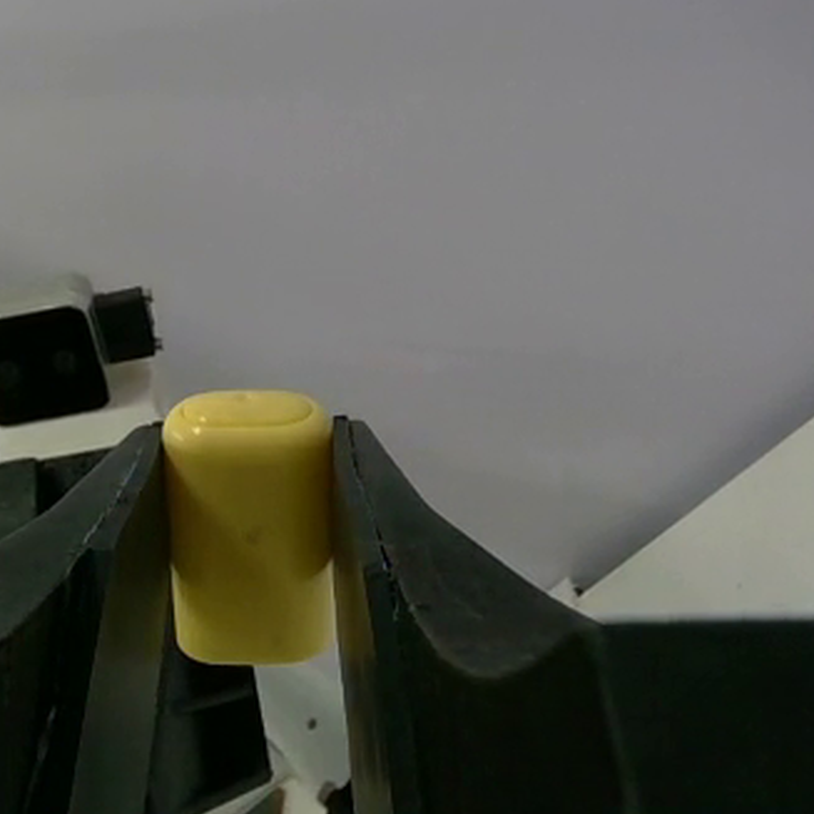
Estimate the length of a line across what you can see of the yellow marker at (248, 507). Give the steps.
Physical span ≈ 3.8 cm
Edges: (247, 391), (250, 663)
Span in pixels = √((250 − 247)² + (663 − 391)²) = 272 px
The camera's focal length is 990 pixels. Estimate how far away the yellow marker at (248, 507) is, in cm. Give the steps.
Depth = focal length × physical span / span in pixels = 990 × 3.8 / 272 = 13.8 cm
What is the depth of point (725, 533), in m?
0.688
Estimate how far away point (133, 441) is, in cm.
13.3
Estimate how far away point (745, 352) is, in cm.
73.3
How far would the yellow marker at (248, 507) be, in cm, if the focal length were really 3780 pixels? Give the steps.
Depth = focal length × physical span / span in pixels = 3780 × 3.8 / 272 = 52.8 cm
